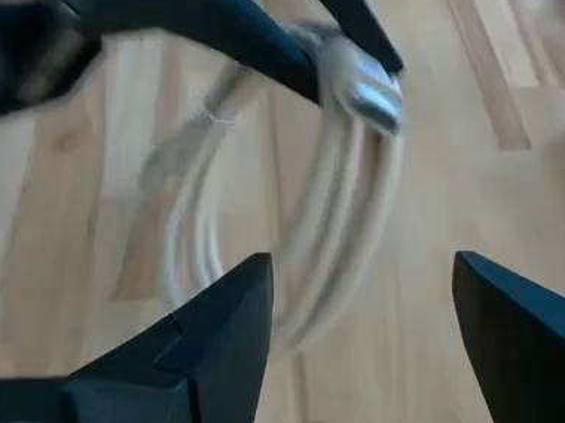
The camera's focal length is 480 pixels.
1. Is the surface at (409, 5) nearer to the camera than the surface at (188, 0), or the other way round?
Looks like the surface at (188, 0).
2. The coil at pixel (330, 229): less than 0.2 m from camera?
Yes.
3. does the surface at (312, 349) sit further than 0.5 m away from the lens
No.
